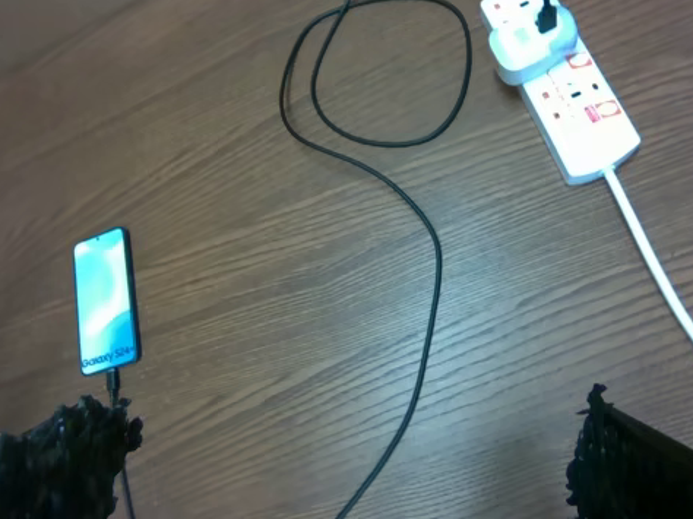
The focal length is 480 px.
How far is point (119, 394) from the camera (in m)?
0.505
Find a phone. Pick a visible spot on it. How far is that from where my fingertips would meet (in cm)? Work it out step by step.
Where the fingertips would meet: at (352, 428), depth ≈ 9.5 cm
Phone: at (105, 300), depth ≈ 52.8 cm
Forward = object depth - fingertip depth = 52.8 - 9.5 = 43.3 cm
Right of the fingertips ≈ -27.6 cm
Down from the fingertips ≈ 1.7 cm
Straight-line distance = √(forward² + right² + down²) = √(43.3² + (-27.6)² + 1.7²) = 51.4 cm
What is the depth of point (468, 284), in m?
0.425
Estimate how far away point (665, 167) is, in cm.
39.8
